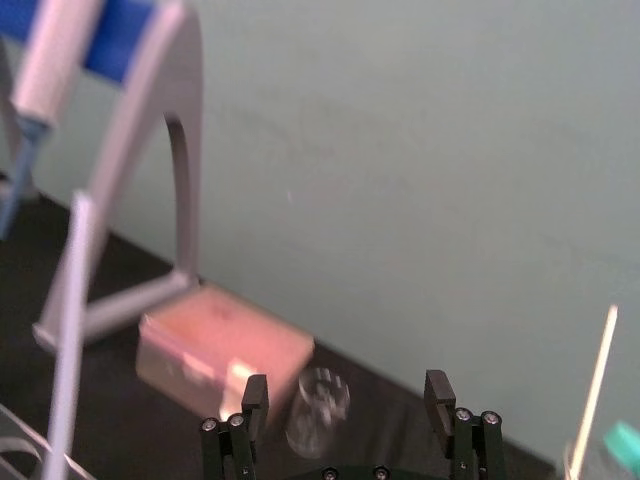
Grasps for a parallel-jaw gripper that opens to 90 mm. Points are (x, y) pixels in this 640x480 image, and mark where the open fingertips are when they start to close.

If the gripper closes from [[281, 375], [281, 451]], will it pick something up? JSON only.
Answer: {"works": false, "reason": "slips"}

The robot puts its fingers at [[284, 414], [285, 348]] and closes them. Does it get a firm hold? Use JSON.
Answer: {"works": false, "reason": "finger_hits_object"}

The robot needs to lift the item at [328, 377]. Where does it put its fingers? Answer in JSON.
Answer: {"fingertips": [[298, 446], [350, 416]]}

